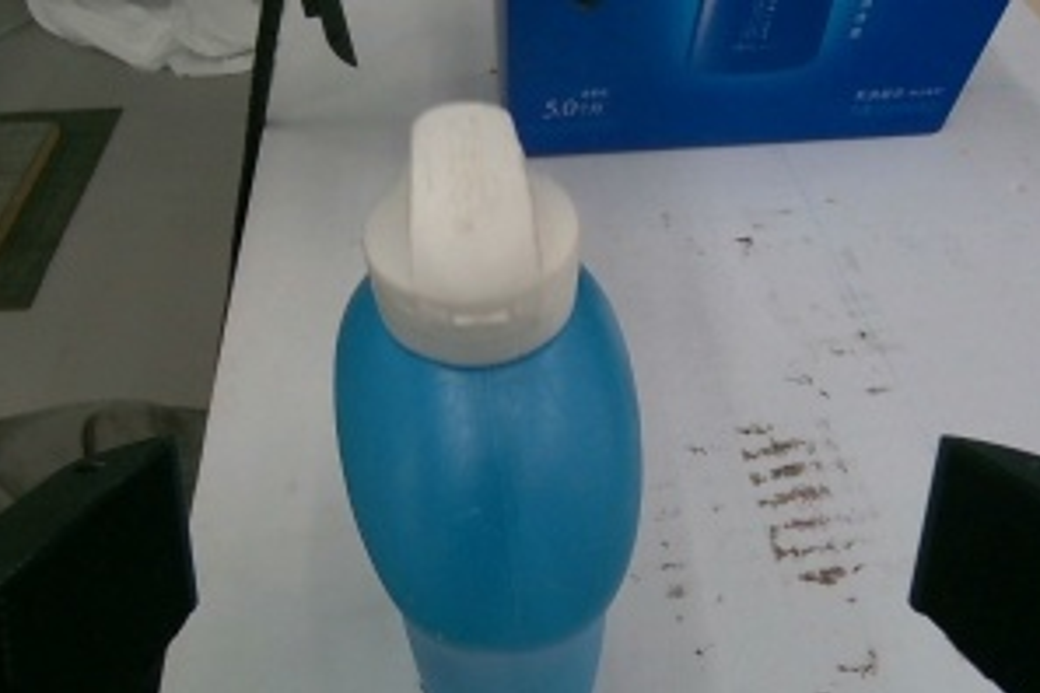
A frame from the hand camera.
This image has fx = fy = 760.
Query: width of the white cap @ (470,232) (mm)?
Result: 31 mm
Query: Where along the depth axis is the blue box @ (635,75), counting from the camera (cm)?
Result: 38.8 cm
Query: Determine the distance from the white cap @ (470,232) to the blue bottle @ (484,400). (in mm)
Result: 25 mm
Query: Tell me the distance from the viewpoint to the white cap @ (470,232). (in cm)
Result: 10.4 cm
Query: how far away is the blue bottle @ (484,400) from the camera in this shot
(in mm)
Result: 114 mm
